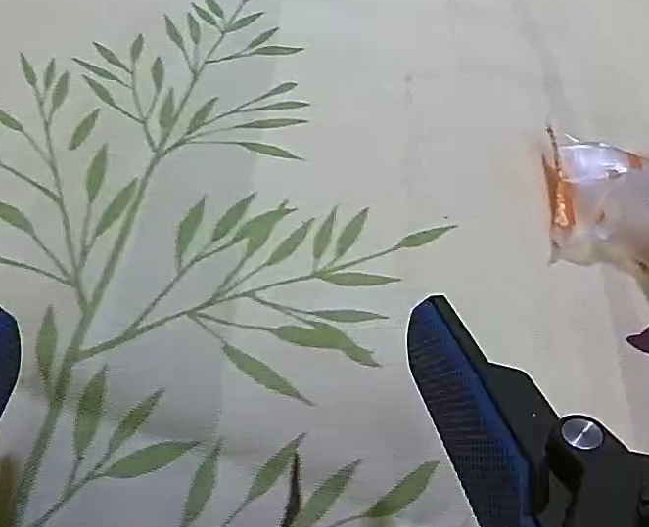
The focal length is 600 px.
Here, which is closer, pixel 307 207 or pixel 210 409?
pixel 210 409

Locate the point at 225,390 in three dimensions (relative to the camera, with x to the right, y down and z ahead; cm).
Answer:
(-2.3, 3.2, 14.4)

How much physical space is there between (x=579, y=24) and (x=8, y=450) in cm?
32.7

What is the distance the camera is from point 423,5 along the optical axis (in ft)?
0.884

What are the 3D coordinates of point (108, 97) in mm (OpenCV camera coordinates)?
(-74, -56, 191)

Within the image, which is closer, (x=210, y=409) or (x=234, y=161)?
(x=210, y=409)

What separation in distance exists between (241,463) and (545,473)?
3.01 inches

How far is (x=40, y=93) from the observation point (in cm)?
18.4

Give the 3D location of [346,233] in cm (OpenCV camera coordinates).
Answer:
(0.7, -0.9, 18.1)

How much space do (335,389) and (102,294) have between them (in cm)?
6.5

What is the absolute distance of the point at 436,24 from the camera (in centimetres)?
26.1

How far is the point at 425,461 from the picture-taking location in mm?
146

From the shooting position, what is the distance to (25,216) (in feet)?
0.514

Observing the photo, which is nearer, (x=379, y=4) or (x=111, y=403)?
(x=111, y=403)

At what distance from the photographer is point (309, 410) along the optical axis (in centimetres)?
14.7

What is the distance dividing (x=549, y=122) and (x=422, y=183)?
0.259ft

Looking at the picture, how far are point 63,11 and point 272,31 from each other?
0.289 ft

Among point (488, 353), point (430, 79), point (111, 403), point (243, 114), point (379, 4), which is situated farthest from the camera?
point (379, 4)

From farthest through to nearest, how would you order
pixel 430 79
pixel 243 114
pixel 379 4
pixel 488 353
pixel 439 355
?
pixel 379 4 → pixel 430 79 → pixel 243 114 → pixel 488 353 → pixel 439 355

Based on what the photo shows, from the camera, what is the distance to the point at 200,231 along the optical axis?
0.169 meters

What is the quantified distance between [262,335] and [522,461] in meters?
0.087

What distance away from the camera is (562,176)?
20.0cm

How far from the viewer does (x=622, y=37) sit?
0.302m
